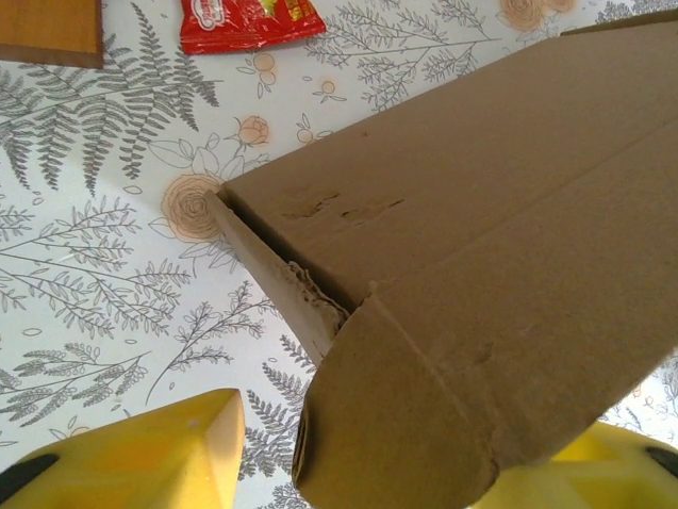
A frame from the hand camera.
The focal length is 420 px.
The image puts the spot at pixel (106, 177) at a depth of 229 millimetres.
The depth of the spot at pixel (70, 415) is 219 millimetres.
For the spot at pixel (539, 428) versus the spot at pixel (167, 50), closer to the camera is the spot at pixel (539, 428).
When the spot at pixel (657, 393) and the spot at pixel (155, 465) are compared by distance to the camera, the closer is the spot at pixel (155, 465).
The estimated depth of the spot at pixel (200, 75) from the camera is 246 millimetres.
